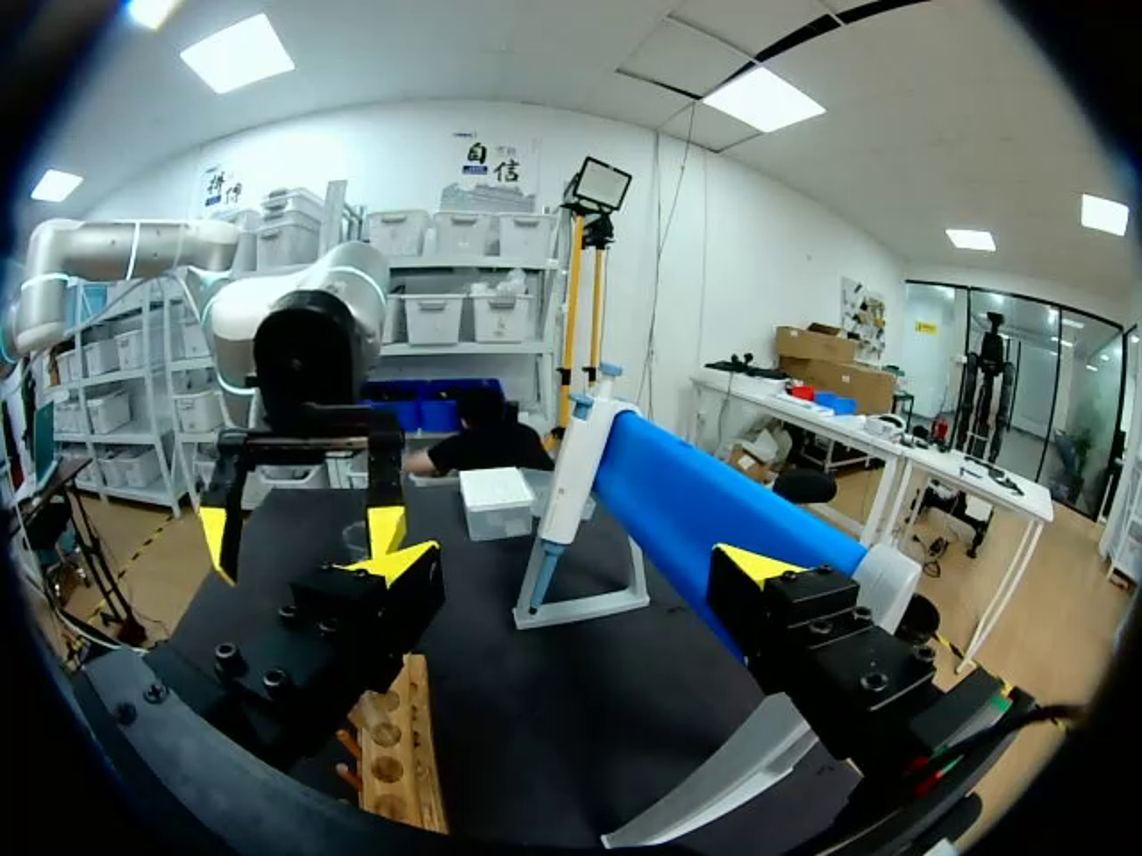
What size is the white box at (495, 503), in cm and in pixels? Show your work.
Physical size ~ 10.2 cm
Edges: (464, 507), (532, 500)
Apparent size = sqrt((532 - 464)**2 + (507 - 500)**2) = 68 px
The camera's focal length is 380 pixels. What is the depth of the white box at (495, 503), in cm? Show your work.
Depth = focal length * physical size / apparent size = 380 * 10.2 / 68 = 57.0 cm
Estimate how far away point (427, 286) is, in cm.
194.6
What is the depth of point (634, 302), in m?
2.494
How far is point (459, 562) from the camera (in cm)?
48.8
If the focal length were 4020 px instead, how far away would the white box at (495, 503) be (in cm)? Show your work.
Depth = focal length * physical size / apparent size = 4020 * 10.2 / 68 = 603.0 cm
